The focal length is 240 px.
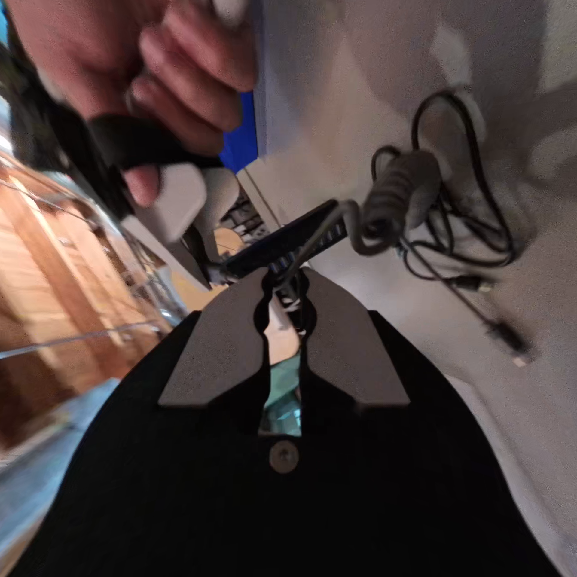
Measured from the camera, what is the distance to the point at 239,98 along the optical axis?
13.8cm

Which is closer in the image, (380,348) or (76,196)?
(380,348)

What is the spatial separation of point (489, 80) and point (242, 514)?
0.18 m

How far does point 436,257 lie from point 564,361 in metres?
0.10

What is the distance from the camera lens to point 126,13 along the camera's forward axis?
4.20 inches

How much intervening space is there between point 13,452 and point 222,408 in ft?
8.50

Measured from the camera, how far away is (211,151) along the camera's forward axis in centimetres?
14.9

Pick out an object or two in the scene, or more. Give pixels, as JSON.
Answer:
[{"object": "grey coiled USB cable", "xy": [396, 193]}]

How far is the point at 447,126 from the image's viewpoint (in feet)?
0.45

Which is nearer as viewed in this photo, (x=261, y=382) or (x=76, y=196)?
(x=261, y=382)

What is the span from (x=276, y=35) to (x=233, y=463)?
1.052 feet

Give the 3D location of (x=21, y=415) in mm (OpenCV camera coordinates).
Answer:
(-2592, 1233, 2350)

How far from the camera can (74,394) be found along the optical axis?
2.77 metres

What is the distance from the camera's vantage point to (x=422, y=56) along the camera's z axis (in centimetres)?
12.9

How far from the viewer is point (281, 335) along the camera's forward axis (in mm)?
564

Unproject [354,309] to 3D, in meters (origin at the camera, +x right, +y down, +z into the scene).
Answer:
(0.026, 0.008, 0.095)

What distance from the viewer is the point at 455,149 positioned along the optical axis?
0.461 feet

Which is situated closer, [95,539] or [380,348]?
[95,539]
